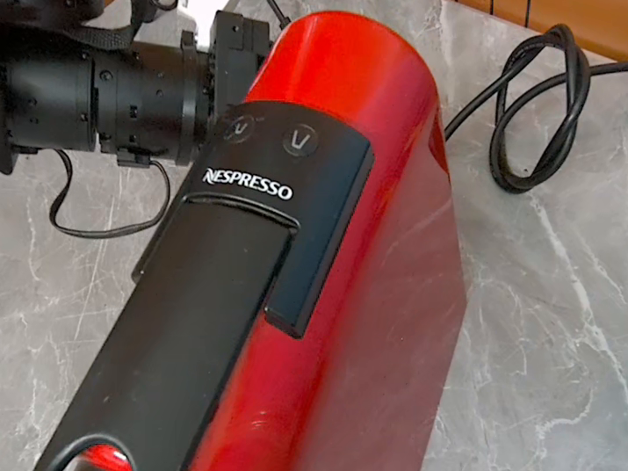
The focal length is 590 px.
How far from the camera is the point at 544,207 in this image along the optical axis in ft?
1.338

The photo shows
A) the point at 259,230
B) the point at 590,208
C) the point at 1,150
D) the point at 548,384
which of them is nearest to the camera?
the point at 259,230

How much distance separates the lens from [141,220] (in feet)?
1.563

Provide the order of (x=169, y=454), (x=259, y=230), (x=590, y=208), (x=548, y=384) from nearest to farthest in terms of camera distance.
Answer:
(x=169, y=454) < (x=259, y=230) < (x=548, y=384) < (x=590, y=208)

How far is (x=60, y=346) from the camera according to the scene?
16.79 inches

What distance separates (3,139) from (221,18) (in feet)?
0.383

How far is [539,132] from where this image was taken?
0.445 metres

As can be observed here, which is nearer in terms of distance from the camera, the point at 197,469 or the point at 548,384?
the point at 197,469

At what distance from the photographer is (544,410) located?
0.333m

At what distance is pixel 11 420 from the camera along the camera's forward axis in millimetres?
402

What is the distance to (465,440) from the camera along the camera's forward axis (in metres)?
0.333

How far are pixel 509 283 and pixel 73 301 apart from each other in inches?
12.38

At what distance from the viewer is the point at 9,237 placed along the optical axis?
494 mm

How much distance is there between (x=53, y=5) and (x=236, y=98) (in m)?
0.089

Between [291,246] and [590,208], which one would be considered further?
[590,208]

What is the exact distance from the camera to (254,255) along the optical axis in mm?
173

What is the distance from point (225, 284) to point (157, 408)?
3.7cm

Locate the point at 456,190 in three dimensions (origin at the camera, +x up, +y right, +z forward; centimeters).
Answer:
(2.9, 10.5, 43.1)

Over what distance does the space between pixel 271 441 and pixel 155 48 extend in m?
0.225

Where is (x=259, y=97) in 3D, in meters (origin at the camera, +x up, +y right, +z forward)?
(0.045, -0.019, 0.216)

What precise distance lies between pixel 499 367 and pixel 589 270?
8.8 cm

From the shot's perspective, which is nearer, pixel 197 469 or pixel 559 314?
pixel 197 469

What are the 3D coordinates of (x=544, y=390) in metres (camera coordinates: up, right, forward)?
(-0.087, 0.138, 0.340)
